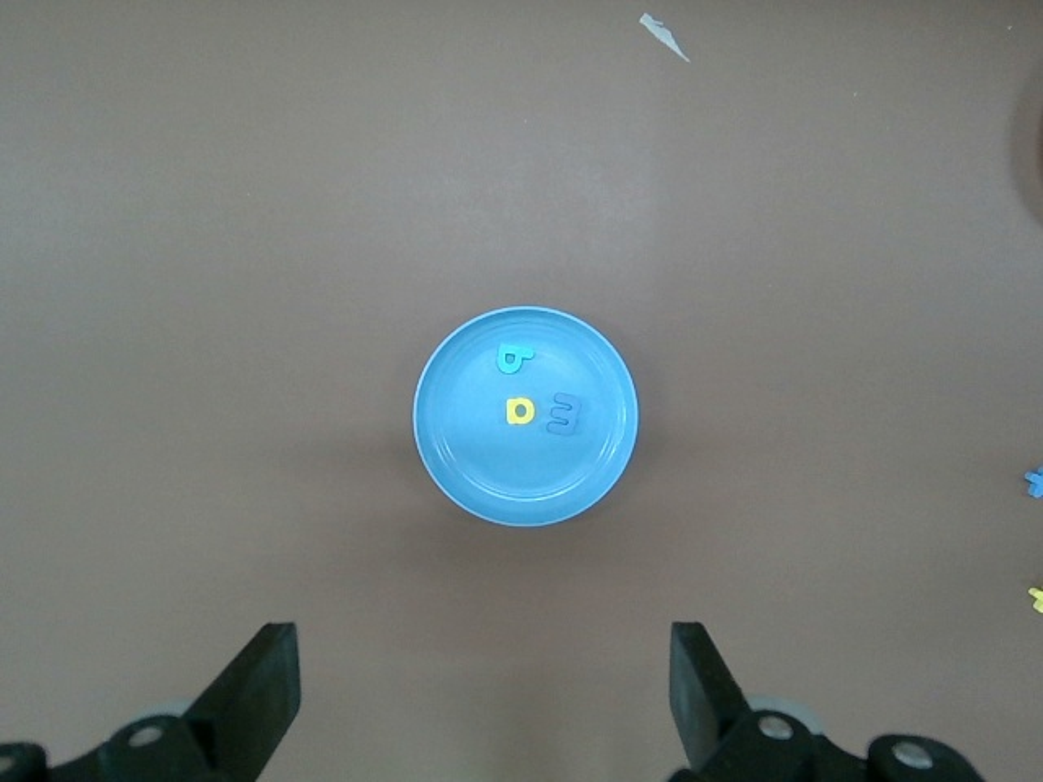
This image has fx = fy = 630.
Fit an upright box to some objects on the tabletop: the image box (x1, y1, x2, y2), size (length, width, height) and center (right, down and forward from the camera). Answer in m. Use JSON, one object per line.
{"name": "blue plate", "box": [414, 306, 639, 526], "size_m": [0.191, 0.189, 0.021], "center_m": [0.004, 0.024, 0.568]}

